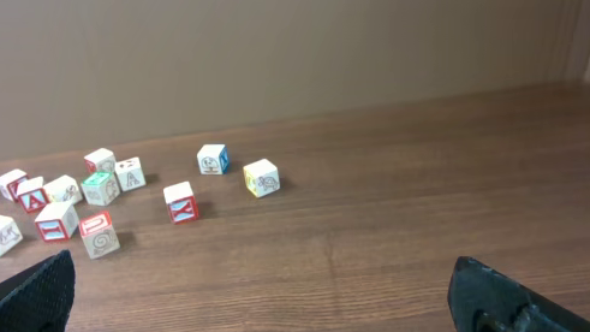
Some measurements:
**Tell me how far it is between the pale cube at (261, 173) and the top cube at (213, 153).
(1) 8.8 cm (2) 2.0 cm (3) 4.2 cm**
1

